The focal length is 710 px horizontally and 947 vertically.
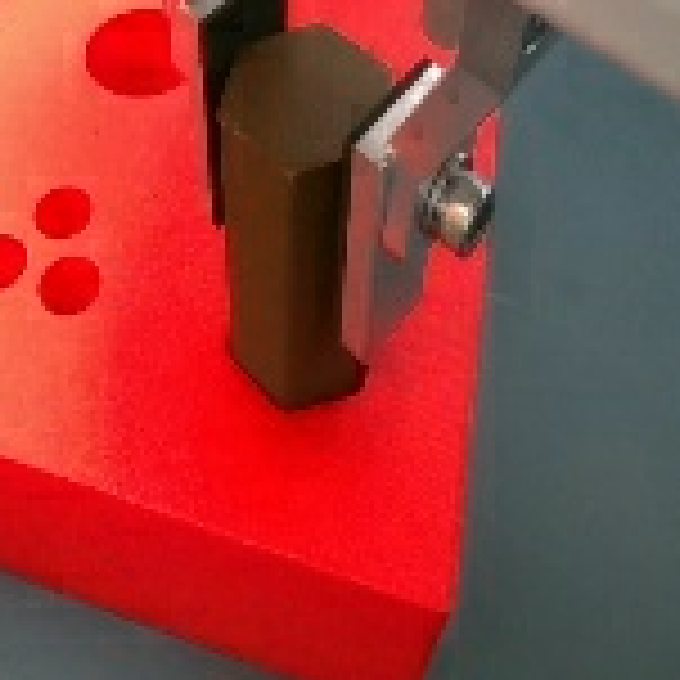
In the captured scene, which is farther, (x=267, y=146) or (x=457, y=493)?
(x=457, y=493)

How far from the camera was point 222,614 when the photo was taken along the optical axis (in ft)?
0.513

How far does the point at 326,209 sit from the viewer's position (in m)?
0.122

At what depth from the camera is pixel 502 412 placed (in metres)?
0.218

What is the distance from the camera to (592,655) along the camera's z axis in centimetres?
18.3

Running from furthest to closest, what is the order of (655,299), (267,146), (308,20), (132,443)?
(655,299)
(308,20)
(132,443)
(267,146)

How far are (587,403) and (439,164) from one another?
0.135m

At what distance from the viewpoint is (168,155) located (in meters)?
0.186

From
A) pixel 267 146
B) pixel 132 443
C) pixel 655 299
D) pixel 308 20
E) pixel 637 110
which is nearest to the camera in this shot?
pixel 267 146

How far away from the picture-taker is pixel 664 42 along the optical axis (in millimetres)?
67

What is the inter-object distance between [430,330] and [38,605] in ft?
0.363

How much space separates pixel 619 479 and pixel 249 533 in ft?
0.407

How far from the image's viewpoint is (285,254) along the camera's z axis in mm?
125

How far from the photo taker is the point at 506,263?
0.823ft

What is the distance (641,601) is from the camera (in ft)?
0.631

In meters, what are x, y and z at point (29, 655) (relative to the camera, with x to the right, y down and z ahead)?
(-0.077, 0.059, 0.164)

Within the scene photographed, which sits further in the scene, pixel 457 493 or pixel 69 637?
pixel 69 637

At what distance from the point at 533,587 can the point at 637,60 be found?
0.142m

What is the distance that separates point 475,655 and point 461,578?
0.016 m

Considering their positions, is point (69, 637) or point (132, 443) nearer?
point (132, 443)

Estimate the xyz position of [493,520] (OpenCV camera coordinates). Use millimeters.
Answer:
(42, 38, 199)

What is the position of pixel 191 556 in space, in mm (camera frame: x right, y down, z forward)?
(-31, 34, 143)

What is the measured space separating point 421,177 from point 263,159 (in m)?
0.027
